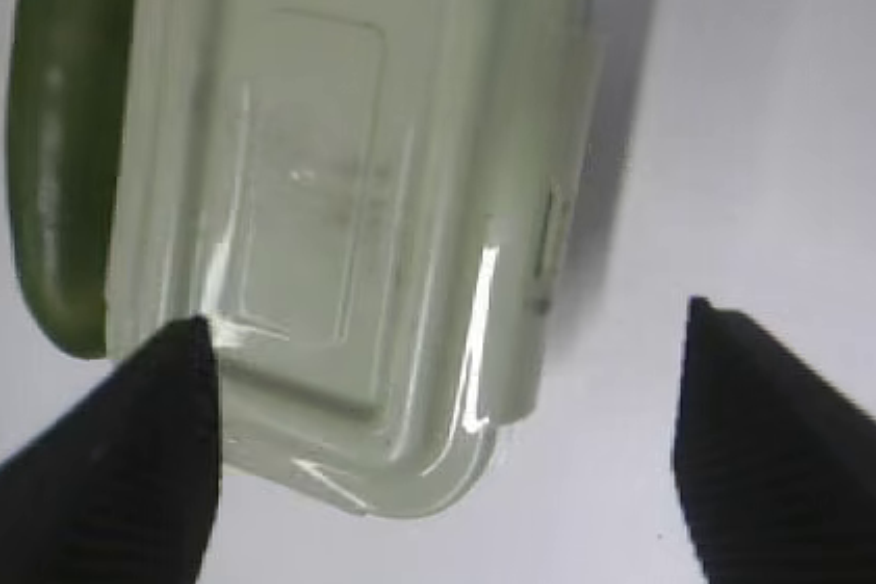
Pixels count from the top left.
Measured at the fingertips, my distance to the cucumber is 7.0 inches.
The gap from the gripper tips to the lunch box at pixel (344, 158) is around 4.0 inches.
